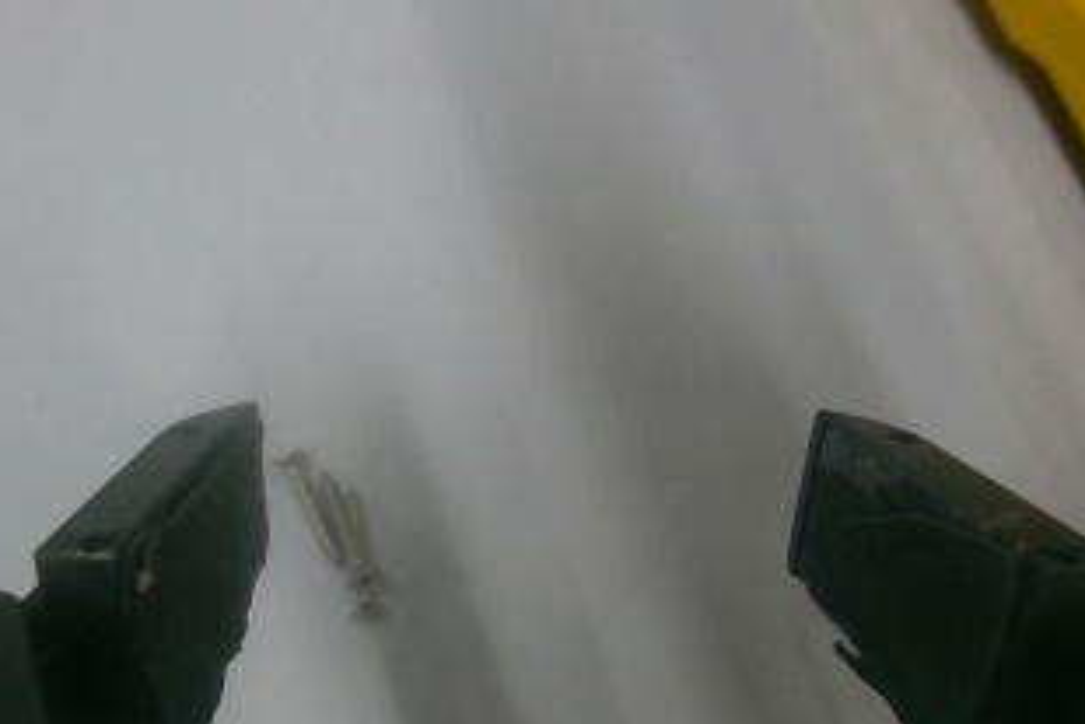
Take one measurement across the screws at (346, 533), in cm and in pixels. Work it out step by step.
Physical size ≈ 3.2 cm
Endpoints: (303, 450), (377, 593)
Apparent size = √((377 - 303)² + (593 - 450)²) = 161 px
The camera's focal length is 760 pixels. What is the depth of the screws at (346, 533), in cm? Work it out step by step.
Distance from the camera = focal length × physical size / apparent size = 760 × 3.2 / 161 = 15.1 cm
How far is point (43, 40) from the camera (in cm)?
16.7
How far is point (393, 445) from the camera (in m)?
0.154
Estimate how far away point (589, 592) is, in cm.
15.1
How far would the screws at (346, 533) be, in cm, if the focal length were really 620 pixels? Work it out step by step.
Distance from the camera = focal length × physical size / apparent size = 620 × 3.2 / 161 = 12.3 cm
